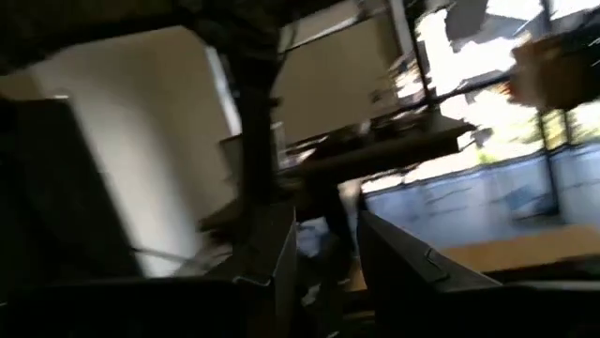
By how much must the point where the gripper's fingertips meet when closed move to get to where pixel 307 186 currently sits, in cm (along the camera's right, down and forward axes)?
(-0.9, 2.5, 66.3)

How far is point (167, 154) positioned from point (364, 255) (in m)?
2.09

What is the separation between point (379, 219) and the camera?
0.10 meters

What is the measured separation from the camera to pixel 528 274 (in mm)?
357

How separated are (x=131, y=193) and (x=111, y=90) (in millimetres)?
606

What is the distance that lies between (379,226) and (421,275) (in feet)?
0.09

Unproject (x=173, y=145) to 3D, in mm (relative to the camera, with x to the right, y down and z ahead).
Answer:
(-876, -153, 2009)

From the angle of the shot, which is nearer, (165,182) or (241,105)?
(241,105)

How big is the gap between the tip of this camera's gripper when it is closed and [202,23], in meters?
0.34

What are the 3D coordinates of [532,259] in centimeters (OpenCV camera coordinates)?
(29.2, 11.6, 38.9)

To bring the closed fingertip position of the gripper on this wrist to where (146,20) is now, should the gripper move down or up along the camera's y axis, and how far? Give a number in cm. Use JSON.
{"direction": "up", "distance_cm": 18.6}

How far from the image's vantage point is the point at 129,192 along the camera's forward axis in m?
1.78

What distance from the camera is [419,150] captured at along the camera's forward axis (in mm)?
709

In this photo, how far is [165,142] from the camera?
6.451ft

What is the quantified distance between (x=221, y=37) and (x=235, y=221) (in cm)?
22.1

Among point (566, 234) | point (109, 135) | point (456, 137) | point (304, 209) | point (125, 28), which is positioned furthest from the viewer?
point (109, 135)

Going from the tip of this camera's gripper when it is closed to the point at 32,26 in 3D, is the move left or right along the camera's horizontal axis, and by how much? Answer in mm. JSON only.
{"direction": "left", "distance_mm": 272}

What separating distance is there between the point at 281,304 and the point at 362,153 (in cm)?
69.8

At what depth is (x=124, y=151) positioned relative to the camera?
1.77 meters

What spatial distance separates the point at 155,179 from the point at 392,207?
1.96 m

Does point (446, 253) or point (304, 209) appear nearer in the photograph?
point (446, 253)

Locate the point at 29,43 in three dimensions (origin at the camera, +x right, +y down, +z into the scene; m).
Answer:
(-0.270, -0.122, 0.295)

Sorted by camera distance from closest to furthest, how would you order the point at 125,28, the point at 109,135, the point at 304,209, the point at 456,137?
the point at 125,28
the point at 456,137
the point at 304,209
the point at 109,135

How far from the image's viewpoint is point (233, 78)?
0.38m

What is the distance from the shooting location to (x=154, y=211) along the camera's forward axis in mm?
1871

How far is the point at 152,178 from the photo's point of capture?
1.89m

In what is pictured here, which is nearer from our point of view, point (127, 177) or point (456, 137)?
point (456, 137)
